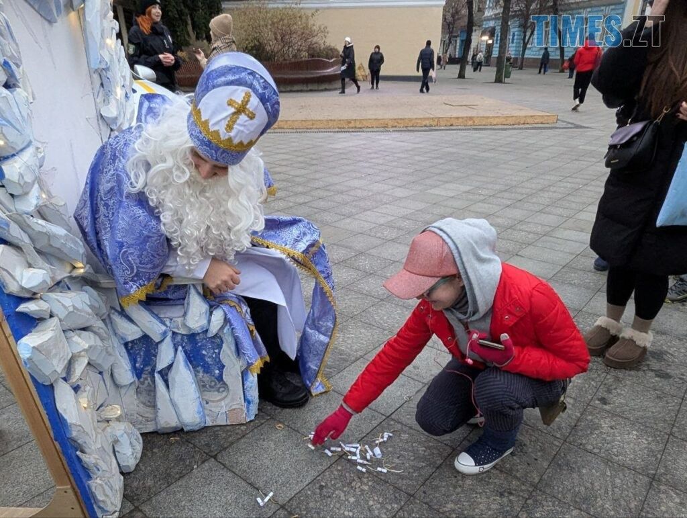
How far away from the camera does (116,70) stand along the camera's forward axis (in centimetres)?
210

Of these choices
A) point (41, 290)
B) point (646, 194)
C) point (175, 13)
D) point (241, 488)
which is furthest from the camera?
point (175, 13)

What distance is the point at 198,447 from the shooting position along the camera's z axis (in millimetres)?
2023

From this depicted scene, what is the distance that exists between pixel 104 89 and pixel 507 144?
7.59m

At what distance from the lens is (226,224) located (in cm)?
185

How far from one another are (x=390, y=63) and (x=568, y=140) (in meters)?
14.2

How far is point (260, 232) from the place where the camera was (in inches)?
82.2

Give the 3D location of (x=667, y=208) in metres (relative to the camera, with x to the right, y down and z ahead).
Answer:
(1.34, -0.21, 2.11)

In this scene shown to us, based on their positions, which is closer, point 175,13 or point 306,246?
point 306,246

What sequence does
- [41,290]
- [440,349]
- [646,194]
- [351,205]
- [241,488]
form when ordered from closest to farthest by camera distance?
1. [41,290]
2. [241,488]
3. [646,194]
4. [440,349]
5. [351,205]

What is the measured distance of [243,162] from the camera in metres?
1.88

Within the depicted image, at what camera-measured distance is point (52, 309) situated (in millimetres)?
1480

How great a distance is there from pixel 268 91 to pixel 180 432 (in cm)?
142

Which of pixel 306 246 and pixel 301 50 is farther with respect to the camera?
pixel 301 50

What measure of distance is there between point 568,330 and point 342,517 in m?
0.99

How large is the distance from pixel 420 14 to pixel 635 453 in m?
21.4

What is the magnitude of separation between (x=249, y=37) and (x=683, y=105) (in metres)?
17.5

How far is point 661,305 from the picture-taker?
2402mm

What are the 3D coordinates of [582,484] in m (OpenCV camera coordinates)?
(0.87, 0.82, 1.85)

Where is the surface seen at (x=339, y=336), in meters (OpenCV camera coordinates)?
(-0.02, 0.43, 2.84)

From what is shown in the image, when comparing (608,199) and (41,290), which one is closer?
(41,290)

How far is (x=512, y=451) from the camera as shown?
200 cm

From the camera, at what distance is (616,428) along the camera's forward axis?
6.96 feet
